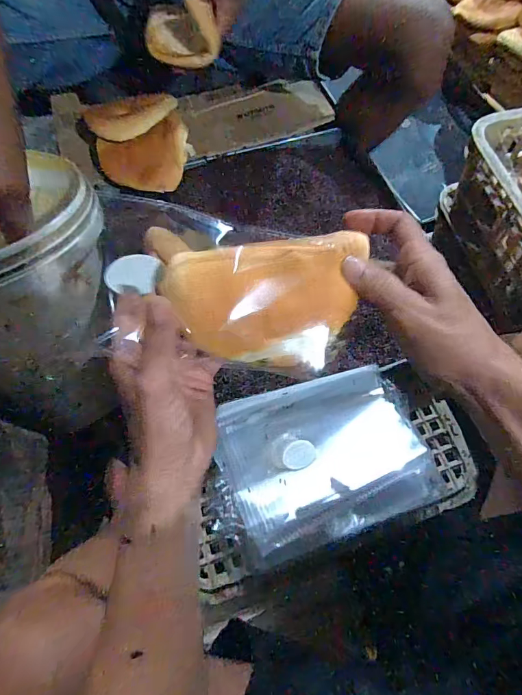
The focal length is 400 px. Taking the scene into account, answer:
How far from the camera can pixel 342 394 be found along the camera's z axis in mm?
500

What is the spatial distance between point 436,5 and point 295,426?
116.8cm

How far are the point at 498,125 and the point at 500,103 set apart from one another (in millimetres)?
598

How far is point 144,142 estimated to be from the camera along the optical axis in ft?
1.97

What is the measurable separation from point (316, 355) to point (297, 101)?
2.024ft

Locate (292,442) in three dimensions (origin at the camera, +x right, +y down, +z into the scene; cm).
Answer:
(3.9, 11.4, 49.1)

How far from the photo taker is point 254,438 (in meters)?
0.49

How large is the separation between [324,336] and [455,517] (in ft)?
0.81

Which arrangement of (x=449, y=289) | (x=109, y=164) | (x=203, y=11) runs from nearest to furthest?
(x=449, y=289)
(x=203, y=11)
(x=109, y=164)

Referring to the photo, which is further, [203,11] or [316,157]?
[316,157]

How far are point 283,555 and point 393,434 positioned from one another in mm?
187

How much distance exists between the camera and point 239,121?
0.70 m

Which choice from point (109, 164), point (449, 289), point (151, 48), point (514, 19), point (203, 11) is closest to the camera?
point (449, 289)

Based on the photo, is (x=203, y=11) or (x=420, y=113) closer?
(x=203, y=11)

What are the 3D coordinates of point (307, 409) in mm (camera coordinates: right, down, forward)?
(58, 76, 500)

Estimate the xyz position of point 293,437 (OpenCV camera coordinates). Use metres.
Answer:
(0.040, 0.108, 0.493)

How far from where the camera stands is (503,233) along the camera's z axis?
1.731ft

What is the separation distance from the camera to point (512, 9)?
3.031 feet

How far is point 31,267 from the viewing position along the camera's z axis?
1.574 feet

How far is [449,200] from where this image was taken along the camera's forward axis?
0.63 meters

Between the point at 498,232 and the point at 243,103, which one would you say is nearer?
the point at 498,232

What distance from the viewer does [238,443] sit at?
19.26 inches

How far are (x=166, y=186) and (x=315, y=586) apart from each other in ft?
1.85
